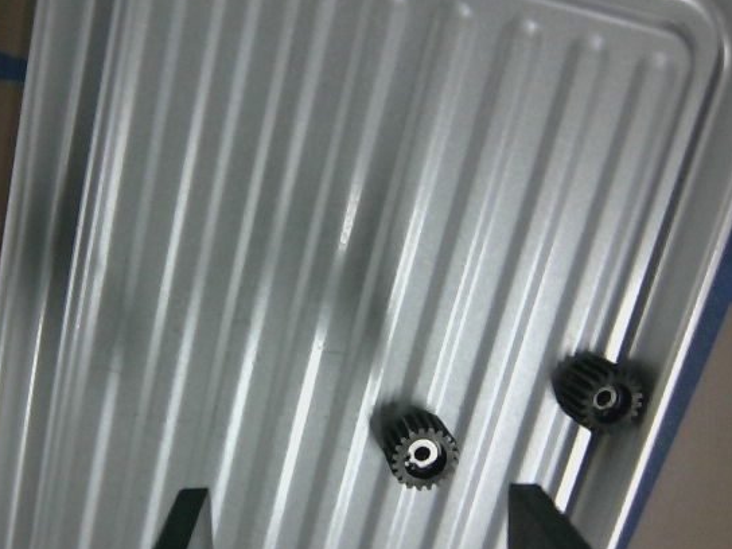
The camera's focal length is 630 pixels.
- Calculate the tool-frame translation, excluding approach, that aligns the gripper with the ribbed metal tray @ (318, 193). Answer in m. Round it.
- Left 0.01 metres / up 0.08 metres.
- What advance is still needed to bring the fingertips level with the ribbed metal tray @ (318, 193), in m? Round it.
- 0.04 metres.
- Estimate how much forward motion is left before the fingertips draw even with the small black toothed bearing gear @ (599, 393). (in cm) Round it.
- 3 centimetres.
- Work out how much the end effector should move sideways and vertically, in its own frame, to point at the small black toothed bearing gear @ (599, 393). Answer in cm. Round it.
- Right 8 centimetres / up 2 centimetres.
